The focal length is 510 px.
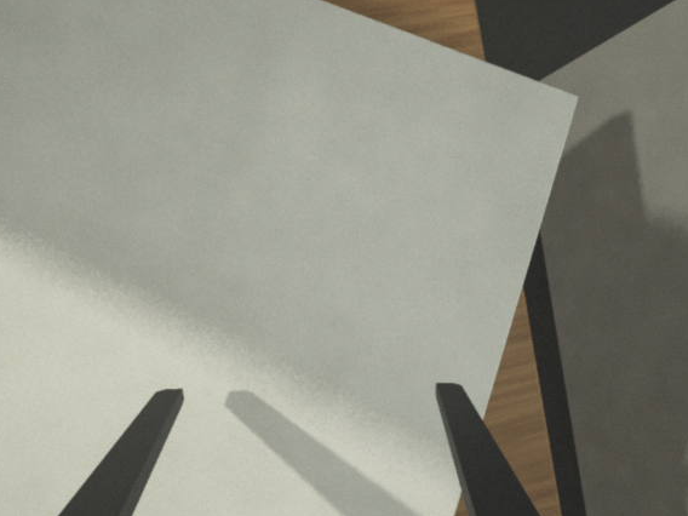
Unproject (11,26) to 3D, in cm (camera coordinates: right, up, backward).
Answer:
(-8.8, 6.1, -13.7)

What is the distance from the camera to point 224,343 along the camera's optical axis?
0.15 metres

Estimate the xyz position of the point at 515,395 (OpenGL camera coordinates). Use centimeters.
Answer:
(8.6, -6.9, -25.1)

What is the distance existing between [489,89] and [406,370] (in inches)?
3.52

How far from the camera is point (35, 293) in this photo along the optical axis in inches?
5.50

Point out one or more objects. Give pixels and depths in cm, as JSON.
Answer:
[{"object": "box", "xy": [234, 259], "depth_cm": 14.7}]

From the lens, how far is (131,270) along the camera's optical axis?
0.469 ft

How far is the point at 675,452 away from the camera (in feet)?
2.25

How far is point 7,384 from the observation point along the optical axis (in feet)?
0.46

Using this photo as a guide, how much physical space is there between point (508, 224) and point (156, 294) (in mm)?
107

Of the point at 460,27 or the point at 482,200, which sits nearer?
the point at 482,200

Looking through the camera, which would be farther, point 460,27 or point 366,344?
point 460,27

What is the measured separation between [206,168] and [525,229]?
9.8 cm

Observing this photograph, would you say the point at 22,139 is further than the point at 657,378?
No

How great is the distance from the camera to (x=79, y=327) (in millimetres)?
142

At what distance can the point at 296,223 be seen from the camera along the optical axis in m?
0.15

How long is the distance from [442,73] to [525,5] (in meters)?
0.90

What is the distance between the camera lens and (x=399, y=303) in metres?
0.15
